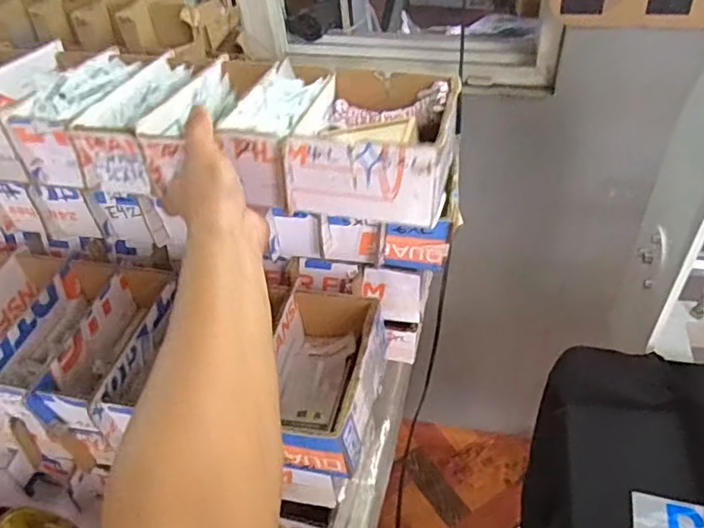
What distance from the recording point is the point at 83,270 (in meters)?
0.675

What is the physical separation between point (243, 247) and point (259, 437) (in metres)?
0.145

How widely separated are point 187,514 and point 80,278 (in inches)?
18.36

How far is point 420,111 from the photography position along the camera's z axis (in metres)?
0.547

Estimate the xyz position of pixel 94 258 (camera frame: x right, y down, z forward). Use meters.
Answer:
(-0.298, -0.007, 0.681)

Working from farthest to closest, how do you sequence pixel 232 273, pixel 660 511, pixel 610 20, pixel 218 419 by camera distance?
pixel 610 20
pixel 660 511
pixel 232 273
pixel 218 419

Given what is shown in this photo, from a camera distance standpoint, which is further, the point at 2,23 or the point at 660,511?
the point at 2,23

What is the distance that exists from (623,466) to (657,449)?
45 mm

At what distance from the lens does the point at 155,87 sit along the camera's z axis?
546 millimetres

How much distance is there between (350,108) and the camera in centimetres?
58.3

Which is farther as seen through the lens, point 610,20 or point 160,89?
point 610,20

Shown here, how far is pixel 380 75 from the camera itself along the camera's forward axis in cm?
58.1

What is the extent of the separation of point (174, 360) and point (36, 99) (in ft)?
1.118

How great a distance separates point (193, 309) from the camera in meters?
0.376

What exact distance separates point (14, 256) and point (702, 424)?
784 mm

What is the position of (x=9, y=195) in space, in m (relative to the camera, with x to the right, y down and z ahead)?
(-0.367, -0.074, 0.638)

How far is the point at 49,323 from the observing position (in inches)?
24.48

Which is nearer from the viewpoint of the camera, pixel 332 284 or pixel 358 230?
pixel 358 230

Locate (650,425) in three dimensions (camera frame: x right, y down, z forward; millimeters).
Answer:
(304, 165, 561)

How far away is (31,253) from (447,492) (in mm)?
1163

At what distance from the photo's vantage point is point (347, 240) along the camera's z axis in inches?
23.00

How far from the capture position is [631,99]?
0.760 meters

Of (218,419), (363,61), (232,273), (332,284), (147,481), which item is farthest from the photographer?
(363,61)
